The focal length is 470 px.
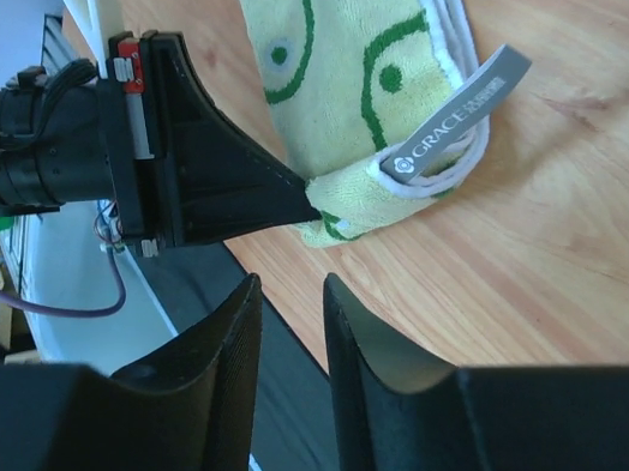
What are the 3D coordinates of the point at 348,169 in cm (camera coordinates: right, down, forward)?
(1.6, -3.1, 21.6)

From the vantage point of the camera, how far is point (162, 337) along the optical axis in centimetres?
45.8

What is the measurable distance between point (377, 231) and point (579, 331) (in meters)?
0.105

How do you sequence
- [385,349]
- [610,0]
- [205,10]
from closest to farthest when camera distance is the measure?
1. [385,349]
2. [610,0]
3. [205,10]

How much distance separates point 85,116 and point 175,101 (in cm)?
3.9

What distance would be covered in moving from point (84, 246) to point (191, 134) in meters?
0.464

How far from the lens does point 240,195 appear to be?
237mm

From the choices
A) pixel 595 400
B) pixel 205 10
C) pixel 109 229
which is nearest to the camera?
pixel 595 400

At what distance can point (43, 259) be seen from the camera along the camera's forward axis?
75.9 centimetres

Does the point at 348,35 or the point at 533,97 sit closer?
the point at 533,97

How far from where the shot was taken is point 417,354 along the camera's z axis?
86mm

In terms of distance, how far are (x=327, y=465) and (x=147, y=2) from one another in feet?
1.338

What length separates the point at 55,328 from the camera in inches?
29.72

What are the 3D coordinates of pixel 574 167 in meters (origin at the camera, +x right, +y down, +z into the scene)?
(0.100, -0.026, 0.181)

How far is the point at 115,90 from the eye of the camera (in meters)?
0.182

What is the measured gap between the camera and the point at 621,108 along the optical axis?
0.550 feet

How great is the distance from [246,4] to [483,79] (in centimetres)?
17.1

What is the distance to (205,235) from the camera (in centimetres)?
24.0

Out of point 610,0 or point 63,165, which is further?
point 63,165

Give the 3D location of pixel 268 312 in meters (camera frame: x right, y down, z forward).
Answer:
(-0.033, 0.054, 0.331)

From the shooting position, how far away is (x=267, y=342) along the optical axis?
13.18 inches

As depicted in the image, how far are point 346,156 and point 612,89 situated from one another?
117mm

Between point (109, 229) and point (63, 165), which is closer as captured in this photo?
point (63, 165)
